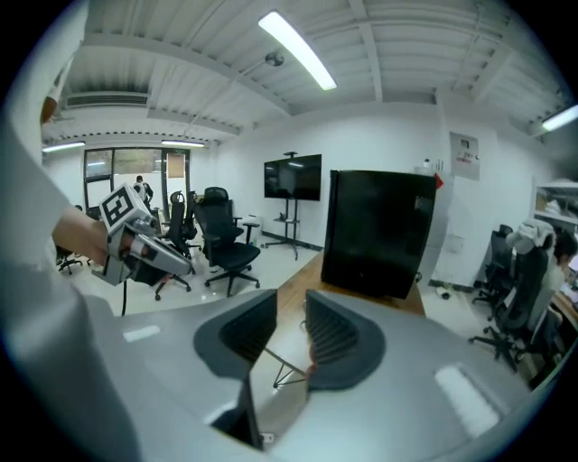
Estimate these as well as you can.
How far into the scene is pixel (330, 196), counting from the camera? 0.518 m
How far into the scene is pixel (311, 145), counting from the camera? 2.266 m
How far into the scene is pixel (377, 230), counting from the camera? 0.436 m
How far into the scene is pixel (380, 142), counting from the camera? 1.596 m
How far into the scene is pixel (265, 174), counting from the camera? 2.564 m
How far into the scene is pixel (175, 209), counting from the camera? 1.407 m
